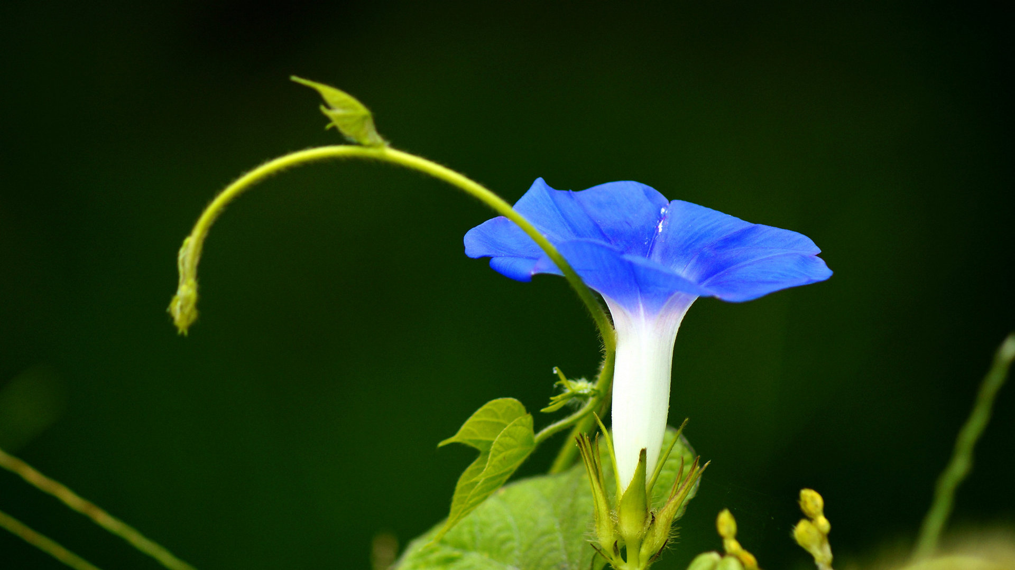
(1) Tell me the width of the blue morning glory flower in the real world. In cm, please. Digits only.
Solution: 5.0
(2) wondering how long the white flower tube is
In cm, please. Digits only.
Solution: 2.5
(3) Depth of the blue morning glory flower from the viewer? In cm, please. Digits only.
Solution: 14.2
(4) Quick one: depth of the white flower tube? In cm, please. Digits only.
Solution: 15.1
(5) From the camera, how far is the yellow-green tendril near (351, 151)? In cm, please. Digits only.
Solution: 13.1
